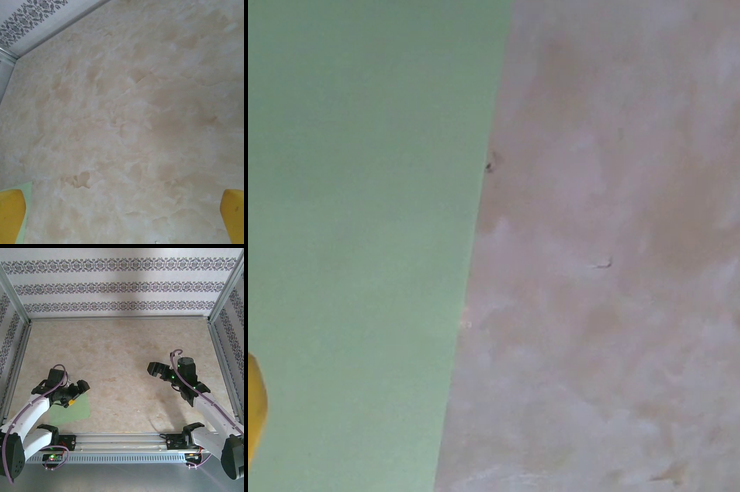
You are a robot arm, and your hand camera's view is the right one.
What's the sideways correction so the jaws line up with the paper at (291, 122)?
Laterally, the paper at (291, 122) lies away from the gripper tips by 5.0 centimetres left.
gripper pushed 2 centimetres where it points... still short of the paper at (291, 122)? Yes or no?
Yes.
